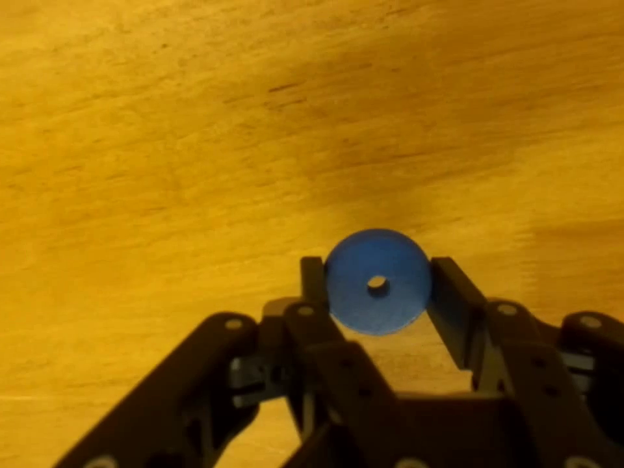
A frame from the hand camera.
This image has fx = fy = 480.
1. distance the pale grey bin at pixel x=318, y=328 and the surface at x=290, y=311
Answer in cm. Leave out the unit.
Not in the image
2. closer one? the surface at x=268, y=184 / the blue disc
blue disc
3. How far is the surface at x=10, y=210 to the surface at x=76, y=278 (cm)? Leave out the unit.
4.1
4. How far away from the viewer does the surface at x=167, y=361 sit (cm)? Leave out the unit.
10.2
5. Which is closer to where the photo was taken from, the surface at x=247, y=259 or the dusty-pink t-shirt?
Not visible
